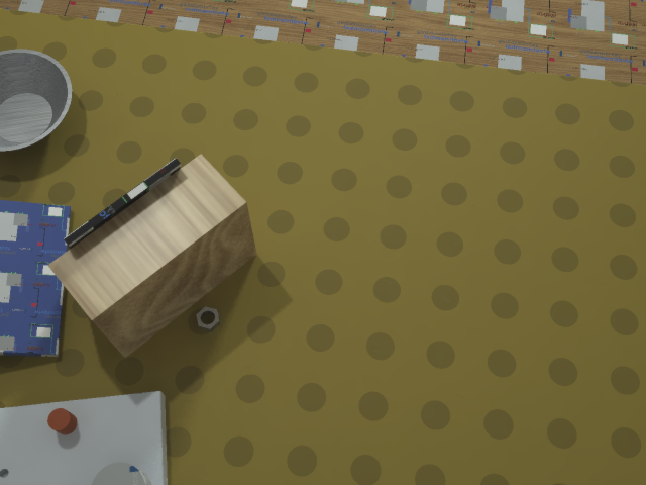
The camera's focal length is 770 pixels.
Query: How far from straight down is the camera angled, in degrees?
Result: 24
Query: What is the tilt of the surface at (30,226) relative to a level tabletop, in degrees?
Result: 18
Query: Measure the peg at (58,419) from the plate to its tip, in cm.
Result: 1.7
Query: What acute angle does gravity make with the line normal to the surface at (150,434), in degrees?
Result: 0
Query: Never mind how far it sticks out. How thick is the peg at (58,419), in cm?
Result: 1.5
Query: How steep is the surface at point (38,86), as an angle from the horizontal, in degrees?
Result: 49
